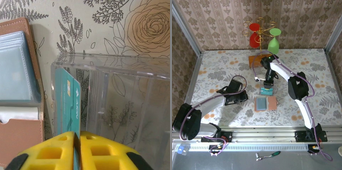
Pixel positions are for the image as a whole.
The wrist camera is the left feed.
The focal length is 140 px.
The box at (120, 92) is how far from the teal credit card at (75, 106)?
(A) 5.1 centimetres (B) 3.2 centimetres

(A) 5.1 centimetres

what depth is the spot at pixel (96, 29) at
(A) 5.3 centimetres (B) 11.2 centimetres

(B) 11.2 centimetres

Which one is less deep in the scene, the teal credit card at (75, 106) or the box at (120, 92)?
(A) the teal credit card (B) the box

(A) the teal credit card

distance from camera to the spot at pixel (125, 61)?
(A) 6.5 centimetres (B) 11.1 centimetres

(B) 11.1 centimetres

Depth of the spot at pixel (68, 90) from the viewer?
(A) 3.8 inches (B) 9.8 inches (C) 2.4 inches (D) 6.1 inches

(A) 3.8 inches

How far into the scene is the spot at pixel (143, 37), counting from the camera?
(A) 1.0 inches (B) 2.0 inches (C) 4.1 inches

(C) 4.1 inches

